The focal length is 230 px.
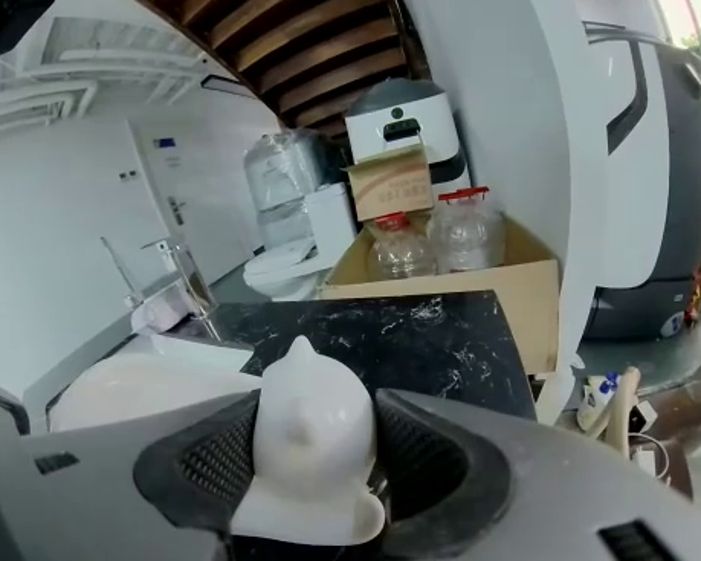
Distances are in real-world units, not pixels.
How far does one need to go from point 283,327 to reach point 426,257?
0.666 m

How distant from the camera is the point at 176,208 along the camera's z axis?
2.107 metres

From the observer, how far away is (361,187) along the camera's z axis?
0.920 meters

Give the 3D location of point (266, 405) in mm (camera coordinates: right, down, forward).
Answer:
(-36, 56, 91)

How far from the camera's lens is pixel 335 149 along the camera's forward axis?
1.576 m

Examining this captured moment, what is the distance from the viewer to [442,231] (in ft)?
2.719

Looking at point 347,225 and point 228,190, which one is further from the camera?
point 228,190

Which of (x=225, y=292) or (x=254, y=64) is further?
(x=225, y=292)

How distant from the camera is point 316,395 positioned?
0.300 ft

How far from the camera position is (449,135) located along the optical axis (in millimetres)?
959

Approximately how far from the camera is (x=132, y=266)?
5.355 feet

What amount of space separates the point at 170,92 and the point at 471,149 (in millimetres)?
3220

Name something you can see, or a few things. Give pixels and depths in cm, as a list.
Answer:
- black marble counter (437, 334): 24.1 cm

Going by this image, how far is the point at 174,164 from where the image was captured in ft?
6.777

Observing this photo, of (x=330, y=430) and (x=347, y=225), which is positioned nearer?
(x=330, y=430)

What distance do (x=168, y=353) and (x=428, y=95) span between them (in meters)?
1.329

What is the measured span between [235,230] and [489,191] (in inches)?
120.32

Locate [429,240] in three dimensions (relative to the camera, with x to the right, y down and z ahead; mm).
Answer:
(308, -151, 872)
